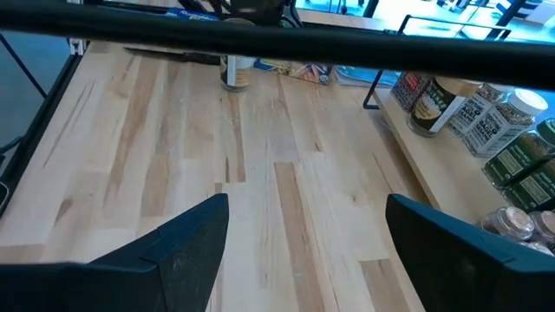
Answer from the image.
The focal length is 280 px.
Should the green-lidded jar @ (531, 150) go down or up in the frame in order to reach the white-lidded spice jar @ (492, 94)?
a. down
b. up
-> b.
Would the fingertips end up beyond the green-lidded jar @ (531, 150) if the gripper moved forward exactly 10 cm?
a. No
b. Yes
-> a.
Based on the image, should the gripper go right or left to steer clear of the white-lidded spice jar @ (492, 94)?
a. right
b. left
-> b.
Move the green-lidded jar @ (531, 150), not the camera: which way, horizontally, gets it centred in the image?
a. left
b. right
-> a.
